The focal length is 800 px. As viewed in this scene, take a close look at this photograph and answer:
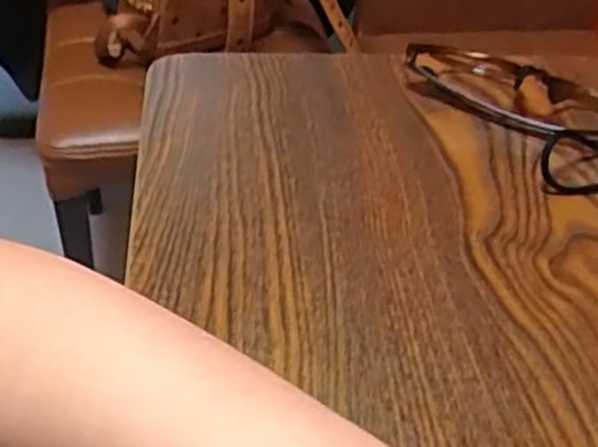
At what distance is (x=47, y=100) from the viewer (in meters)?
1.148

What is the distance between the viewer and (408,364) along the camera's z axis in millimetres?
281

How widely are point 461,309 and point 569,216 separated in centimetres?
9.1

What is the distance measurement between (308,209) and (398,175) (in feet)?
0.174

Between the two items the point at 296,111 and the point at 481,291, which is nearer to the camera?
the point at 481,291

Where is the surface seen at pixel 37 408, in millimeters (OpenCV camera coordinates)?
(-66, 47, 206)

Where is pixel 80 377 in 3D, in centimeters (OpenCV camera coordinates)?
(-5.4, 3.8, 20.1)

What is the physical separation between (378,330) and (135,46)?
0.928 meters

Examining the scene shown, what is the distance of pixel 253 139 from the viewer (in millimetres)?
400

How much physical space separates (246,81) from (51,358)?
0.891 feet

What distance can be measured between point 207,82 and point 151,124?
5.9 centimetres

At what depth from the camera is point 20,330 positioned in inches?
8.67

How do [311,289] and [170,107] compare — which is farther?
[170,107]

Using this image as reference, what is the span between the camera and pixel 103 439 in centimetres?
18.9

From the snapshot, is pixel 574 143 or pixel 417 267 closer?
pixel 417 267

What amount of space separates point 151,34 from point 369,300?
883 mm

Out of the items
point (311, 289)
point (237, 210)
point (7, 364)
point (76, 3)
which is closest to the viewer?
point (7, 364)

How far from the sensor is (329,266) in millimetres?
325

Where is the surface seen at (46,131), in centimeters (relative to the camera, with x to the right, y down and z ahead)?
(-35.2, -12.7, 116.1)

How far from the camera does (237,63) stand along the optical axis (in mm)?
468

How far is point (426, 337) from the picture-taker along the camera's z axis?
292mm

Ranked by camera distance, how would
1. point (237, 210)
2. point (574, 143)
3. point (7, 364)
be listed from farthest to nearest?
1. point (574, 143)
2. point (237, 210)
3. point (7, 364)

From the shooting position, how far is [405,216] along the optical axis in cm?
35.3
